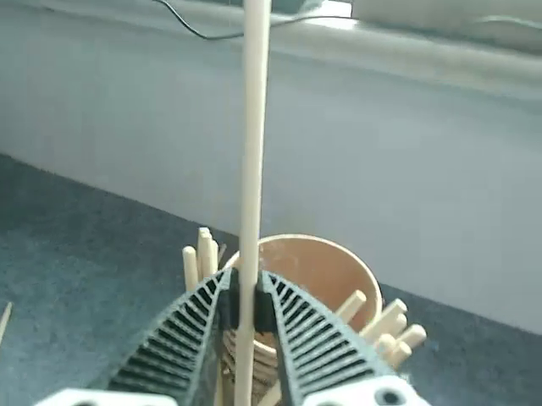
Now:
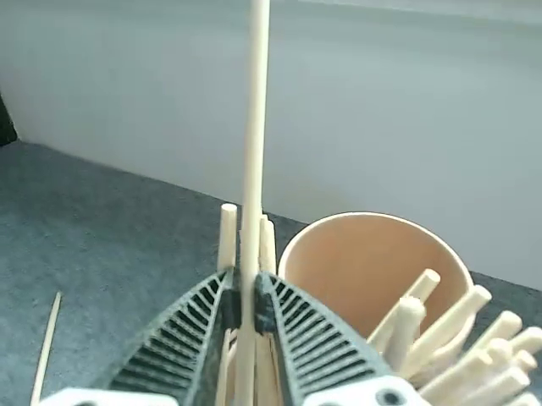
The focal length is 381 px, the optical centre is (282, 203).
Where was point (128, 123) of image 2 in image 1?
[96, 140]
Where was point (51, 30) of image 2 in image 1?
[26, 48]
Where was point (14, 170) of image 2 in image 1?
out of view
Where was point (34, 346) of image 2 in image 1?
out of view
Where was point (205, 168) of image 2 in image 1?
[169, 187]
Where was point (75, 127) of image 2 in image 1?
[43, 142]
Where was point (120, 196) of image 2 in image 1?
[83, 211]
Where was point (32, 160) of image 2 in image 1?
out of view
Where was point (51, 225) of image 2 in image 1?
[10, 237]
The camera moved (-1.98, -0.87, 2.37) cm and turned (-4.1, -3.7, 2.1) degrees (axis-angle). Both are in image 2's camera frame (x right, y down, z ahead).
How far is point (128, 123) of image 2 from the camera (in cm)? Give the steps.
In image 1: (96, 140)
Lens distortion: small
Corrected for the turn = (96, 140) rotated by (4.1, 3.7, -2.1) degrees = (121, 120)
Disparity in x = 121 - 128 = -7 px, too small to triangulate
Depth ≈ 54.6 cm
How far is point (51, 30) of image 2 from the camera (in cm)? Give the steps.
In image 1: (26, 48)
Lens distortion: small
Corrected for the turn = (26, 48) rotated by (4.1, 3.7, -2.1) degrees = (47, 31)
Disparity in x = 47 - 51 = -4 px, too small to triangulate
Depth ≈ 52.3 cm
